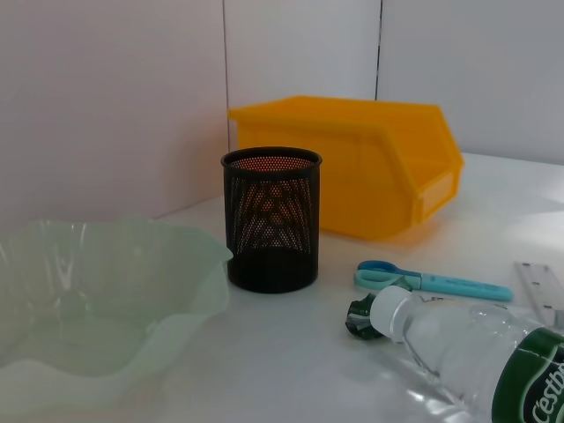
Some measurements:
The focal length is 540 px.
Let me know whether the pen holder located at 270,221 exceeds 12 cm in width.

No.

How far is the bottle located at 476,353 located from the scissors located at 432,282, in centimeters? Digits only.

16.6

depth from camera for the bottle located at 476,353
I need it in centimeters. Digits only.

26.8

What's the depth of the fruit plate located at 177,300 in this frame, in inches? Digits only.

16.4

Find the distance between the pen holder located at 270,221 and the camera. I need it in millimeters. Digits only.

410

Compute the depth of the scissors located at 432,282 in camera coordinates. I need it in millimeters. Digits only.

431

